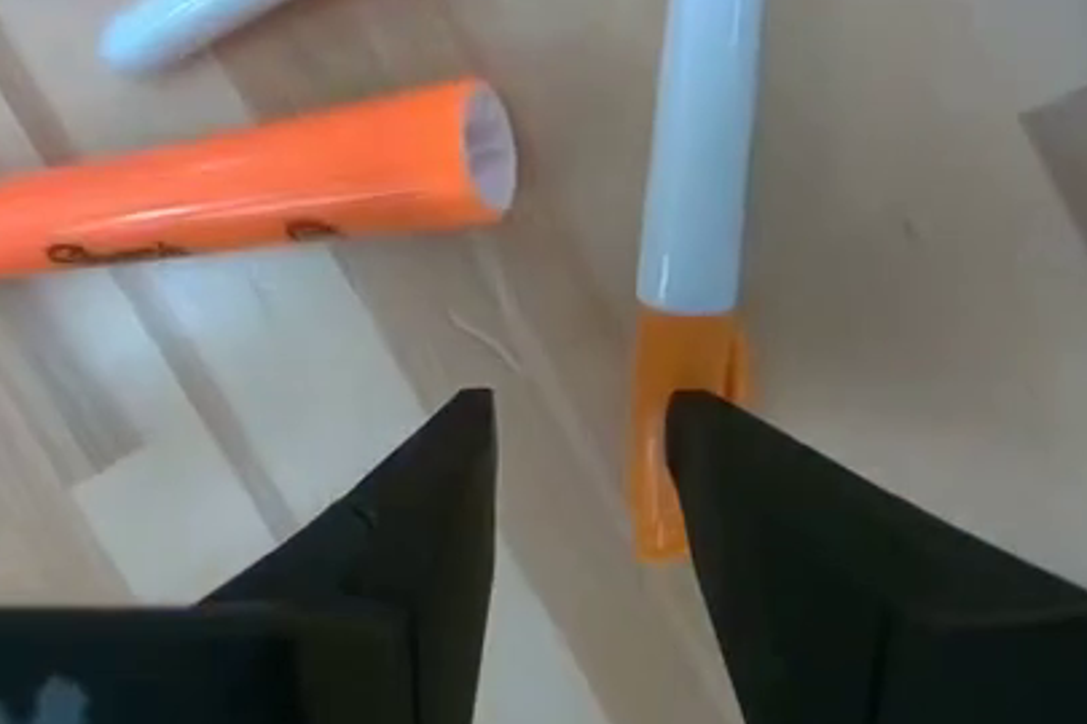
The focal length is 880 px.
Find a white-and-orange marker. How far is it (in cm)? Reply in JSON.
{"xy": [693, 277], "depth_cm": 9.7}
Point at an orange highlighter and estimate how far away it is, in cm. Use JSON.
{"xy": [191, 221], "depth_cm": 11.3}
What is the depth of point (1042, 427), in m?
0.094
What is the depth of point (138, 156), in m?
0.118
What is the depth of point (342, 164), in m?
0.101
